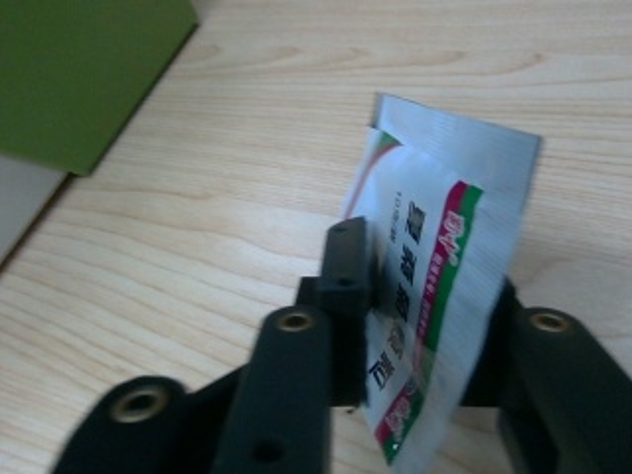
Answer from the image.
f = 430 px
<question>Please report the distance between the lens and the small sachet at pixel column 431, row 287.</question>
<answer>Approx. 7.9 cm</answer>
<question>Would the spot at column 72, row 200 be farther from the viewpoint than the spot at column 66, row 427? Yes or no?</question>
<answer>Yes</answer>
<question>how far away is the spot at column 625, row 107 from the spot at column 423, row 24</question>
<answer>Approx. 10.0 cm</answer>
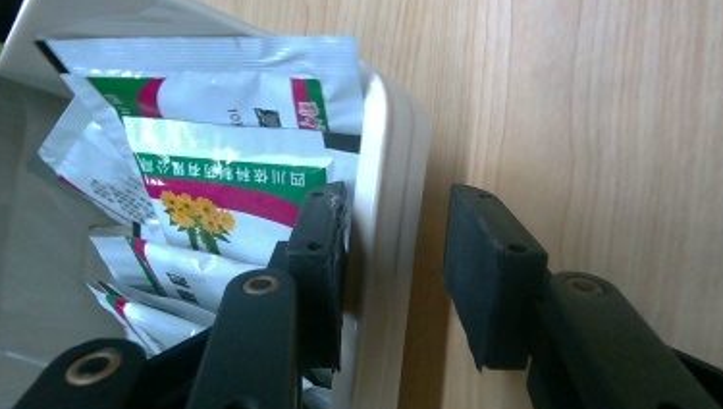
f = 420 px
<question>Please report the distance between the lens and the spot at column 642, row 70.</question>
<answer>Approx. 10.4 cm</answer>
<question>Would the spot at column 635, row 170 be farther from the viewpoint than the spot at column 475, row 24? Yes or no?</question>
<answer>No</answer>
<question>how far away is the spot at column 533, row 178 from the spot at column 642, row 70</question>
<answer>Approx. 3.7 cm</answer>
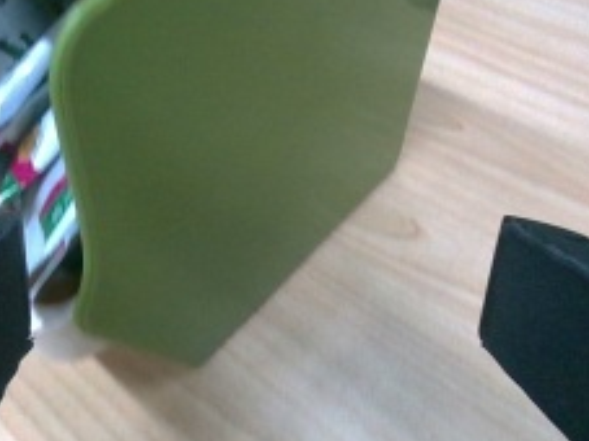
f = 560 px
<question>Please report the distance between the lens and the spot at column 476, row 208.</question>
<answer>Approx. 22.7 cm</answer>
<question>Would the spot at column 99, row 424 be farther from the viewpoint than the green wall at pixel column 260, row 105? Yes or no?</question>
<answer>Yes</answer>
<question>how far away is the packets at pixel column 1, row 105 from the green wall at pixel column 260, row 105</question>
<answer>Approx. 7.5 cm</answer>
